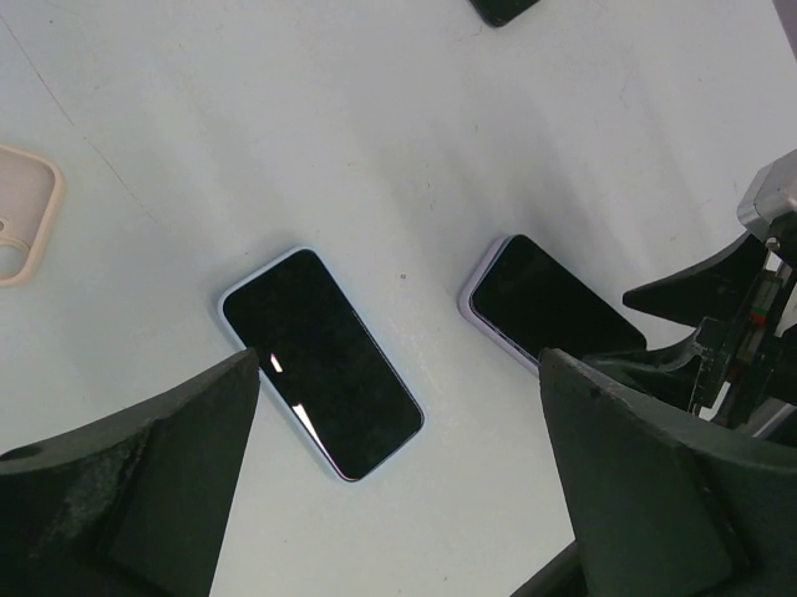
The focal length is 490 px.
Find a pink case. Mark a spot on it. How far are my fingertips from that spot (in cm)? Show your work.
Where the fingertips would meet: at (396, 360), depth ≈ 14.9 cm
Pink case: at (19, 212), depth ≈ 26.8 cm
Ahead = object depth - fingertip depth = 26.8 - 14.9 = 11.9 cm
Right of the fingertips ≈ -21.2 cm
Down from the fingertips ≈ -6.8 cm
Total distance = sqrt(ahead^2 + right^2 + down^2) = sqrt(11.9^2 + (-21.2)^2 + (-6.8)^2) = 25.2 cm
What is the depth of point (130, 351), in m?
0.284
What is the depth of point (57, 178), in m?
0.274
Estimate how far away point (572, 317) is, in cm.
38.3
